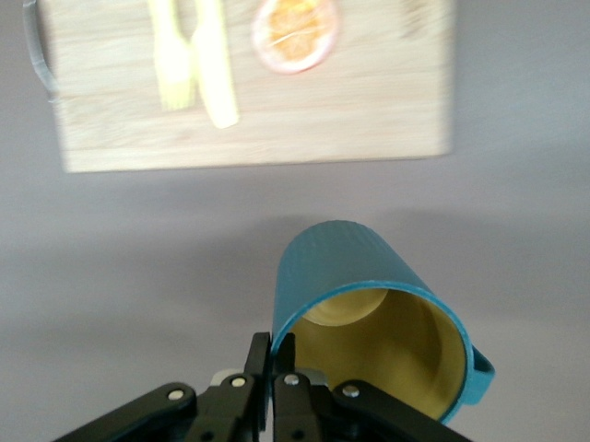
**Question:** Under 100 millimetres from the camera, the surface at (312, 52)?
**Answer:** No.

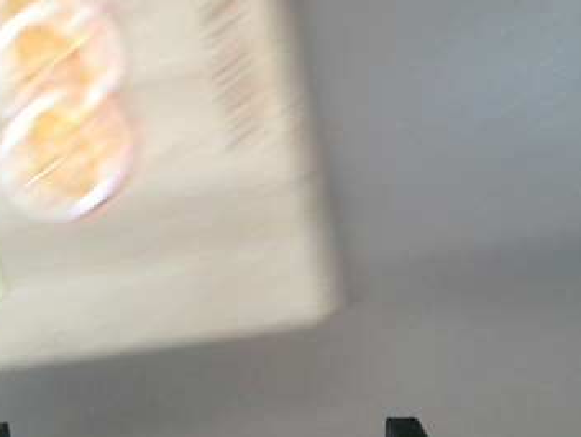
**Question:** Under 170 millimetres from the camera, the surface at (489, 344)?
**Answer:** No.

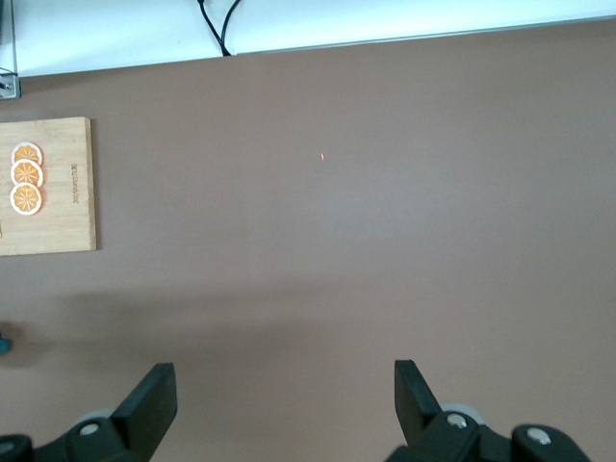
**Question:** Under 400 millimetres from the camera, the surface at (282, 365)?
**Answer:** No.

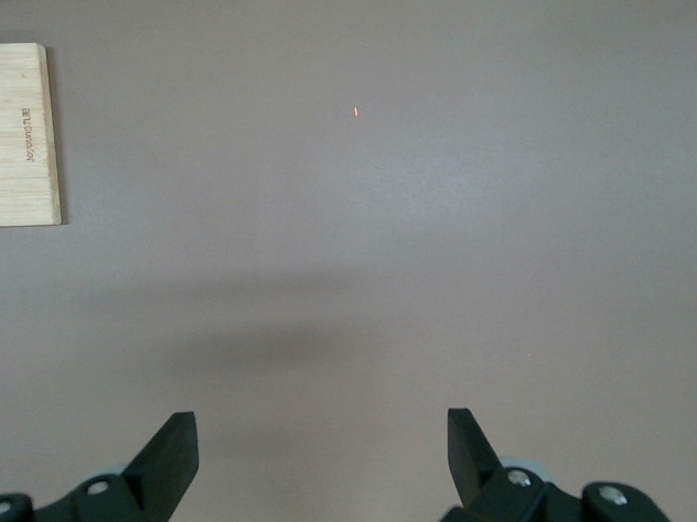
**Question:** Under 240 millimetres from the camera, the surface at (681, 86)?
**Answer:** No.

